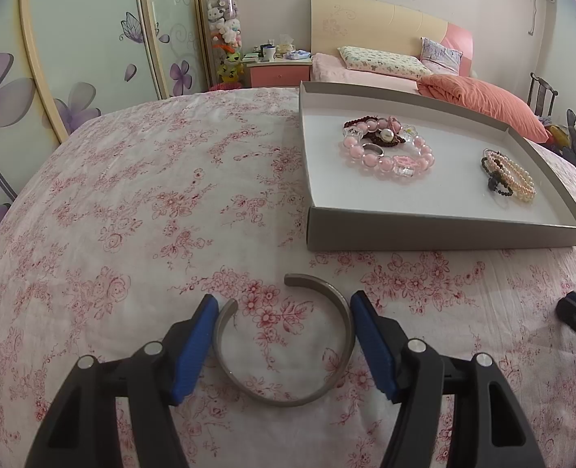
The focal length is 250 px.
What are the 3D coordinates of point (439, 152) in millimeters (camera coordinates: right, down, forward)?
(157, -85, 215)

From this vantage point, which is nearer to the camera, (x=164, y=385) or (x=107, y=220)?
(x=164, y=385)

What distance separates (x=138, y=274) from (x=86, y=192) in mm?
142

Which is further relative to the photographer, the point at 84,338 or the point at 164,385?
the point at 84,338

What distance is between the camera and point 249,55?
1530 millimetres

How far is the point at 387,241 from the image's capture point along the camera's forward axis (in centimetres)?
13.3

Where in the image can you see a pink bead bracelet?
[388,152]

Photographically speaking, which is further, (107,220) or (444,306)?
(107,220)

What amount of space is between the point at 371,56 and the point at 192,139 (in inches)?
68.86

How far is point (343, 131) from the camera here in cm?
22.8

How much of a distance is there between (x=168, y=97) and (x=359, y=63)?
1247 millimetres

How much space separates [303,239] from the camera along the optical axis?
0.493ft

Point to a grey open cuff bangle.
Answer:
(286, 339)

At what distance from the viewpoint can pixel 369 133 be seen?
0.716 feet

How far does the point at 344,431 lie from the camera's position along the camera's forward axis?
8.3cm

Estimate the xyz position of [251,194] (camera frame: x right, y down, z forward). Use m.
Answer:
(-0.026, -0.028, 0.176)

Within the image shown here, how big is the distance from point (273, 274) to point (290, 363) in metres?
0.050

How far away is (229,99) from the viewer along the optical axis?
0.990 feet

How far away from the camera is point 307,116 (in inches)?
9.86

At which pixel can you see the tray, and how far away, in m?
(441, 233), 0.125 m
